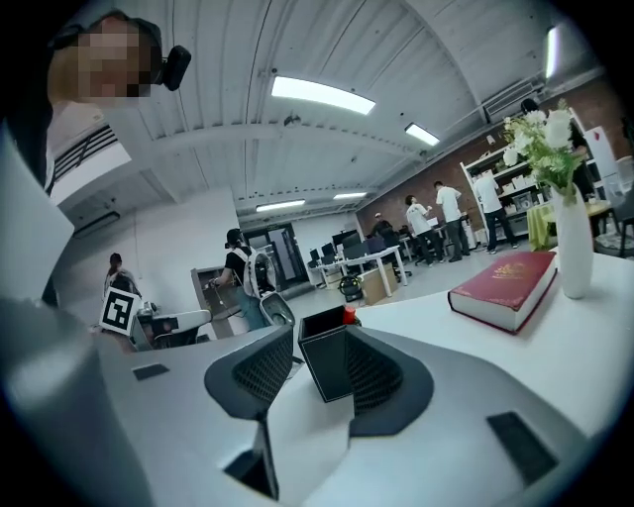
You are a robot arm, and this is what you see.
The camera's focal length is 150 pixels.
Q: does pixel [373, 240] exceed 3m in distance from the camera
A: no
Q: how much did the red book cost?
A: i can't tell the book's price from a photo.
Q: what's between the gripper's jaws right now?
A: a black open-topped box
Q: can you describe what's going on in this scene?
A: it's a wide fisheye view of a busy indoor workspace with a white ceiling, bright light panels and a brick wall. in the foreground there's a gripper over a white table, with a red book and a white vase of flowers off to the right. several people are standing around in the background near desks and shelves.
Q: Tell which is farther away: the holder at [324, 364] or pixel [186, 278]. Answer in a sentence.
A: That would be pixel [186, 278].
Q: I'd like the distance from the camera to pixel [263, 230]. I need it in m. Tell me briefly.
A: 4.54m, roughly.
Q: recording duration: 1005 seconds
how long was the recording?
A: the recording was 1005 seconds long.
